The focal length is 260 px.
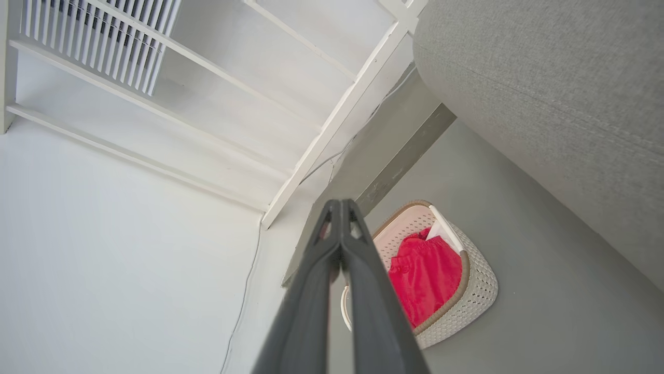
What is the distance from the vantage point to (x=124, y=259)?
804 millimetres

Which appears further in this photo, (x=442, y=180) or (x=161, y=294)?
(x=161, y=294)

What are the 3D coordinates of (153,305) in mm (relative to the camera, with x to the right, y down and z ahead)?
(-608, 405, 834)

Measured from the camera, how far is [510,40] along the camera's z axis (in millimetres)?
224

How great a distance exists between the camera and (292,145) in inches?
43.61

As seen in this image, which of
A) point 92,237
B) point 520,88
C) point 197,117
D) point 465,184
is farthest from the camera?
point 197,117

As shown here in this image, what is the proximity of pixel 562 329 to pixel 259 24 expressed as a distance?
3.499 feet

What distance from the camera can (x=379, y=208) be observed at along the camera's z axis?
82.7cm

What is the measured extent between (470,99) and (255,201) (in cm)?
84.4

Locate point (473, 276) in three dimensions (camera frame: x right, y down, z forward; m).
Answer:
(0.210, 0.135, 0.375)

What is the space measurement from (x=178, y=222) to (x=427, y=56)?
91.9 cm

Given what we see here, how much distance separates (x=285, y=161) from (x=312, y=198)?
0.674 feet

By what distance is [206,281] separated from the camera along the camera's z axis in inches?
36.17

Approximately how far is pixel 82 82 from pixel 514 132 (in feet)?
3.73

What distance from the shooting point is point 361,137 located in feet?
3.33

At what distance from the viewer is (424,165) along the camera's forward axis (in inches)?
28.90

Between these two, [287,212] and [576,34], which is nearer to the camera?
[576,34]

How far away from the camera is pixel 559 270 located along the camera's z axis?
1.233 feet

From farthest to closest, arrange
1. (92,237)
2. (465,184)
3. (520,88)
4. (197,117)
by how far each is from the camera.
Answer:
(197,117) → (92,237) → (465,184) → (520,88)

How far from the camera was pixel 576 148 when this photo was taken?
0.18 m

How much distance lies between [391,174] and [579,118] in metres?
0.62

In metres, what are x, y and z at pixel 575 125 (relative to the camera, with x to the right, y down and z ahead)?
(0.169, -0.042, 0.171)

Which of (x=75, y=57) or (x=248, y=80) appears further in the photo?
(x=248, y=80)
